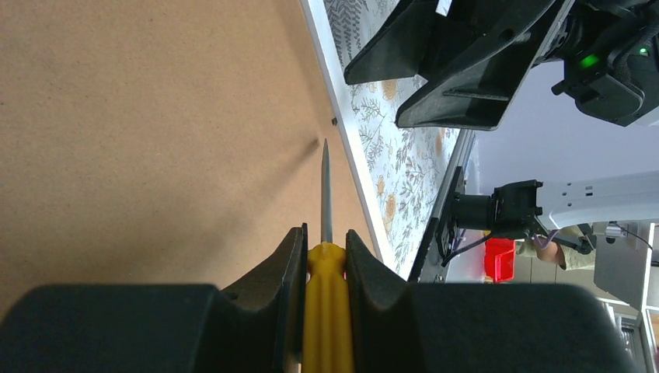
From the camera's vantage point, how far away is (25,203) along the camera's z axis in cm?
9.2

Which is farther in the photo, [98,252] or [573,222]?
[573,222]

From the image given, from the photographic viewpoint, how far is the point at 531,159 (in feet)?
2.699

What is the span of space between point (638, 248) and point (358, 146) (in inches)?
45.20

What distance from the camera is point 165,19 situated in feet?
0.409

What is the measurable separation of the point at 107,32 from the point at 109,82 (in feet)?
0.053

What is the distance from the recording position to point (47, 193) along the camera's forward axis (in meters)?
0.096

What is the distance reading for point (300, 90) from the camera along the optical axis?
0.196m

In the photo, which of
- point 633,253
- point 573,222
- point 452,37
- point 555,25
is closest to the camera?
point 555,25

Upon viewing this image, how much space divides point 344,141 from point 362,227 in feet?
0.242

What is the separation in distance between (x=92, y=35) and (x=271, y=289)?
98 millimetres

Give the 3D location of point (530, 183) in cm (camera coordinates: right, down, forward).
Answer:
(31.7, -1.0, 52.8)

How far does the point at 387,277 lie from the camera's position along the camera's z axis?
8.7 cm

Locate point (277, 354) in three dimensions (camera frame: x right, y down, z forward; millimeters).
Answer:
(-11, 33, 66)

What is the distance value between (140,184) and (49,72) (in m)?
0.041

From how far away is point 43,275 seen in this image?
0.314ft

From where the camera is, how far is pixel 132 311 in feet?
0.107

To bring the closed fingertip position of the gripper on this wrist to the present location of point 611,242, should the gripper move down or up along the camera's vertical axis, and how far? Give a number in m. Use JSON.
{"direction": "down", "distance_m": 0.141}

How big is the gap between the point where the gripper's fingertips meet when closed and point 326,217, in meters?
0.007

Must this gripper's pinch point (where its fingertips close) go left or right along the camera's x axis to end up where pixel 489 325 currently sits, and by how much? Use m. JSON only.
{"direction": "right", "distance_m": 0.017}

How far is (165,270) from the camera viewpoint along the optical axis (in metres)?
0.127

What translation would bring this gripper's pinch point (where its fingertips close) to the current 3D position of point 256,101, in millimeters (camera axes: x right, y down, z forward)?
(-35, -63, 16)

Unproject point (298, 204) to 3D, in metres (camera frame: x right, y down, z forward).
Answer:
(-0.019, 0.009, 0.197)

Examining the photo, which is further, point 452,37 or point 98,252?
point 452,37

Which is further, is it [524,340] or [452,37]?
[452,37]

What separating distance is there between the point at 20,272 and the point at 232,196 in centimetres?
7.8

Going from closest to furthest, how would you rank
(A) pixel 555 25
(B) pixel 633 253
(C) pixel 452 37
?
(A) pixel 555 25 → (C) pixel 452 37 → (B) pixel 633 253
